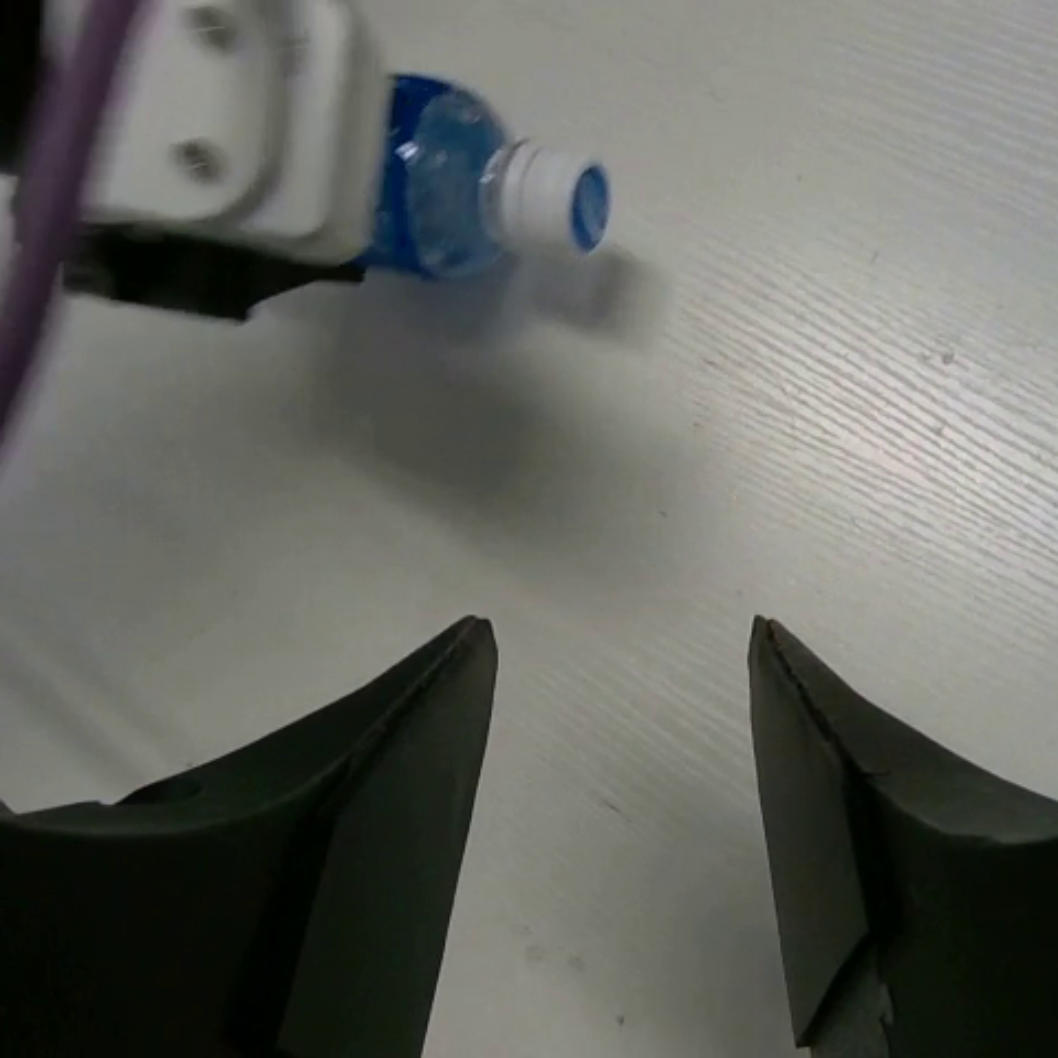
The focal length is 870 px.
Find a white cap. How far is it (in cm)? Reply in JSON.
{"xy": [552, 199], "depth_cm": 24.8}
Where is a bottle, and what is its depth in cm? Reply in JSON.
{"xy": [472, 197], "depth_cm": 25.3}
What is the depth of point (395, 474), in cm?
31.9
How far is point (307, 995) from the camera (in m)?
0.073
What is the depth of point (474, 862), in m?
0.293
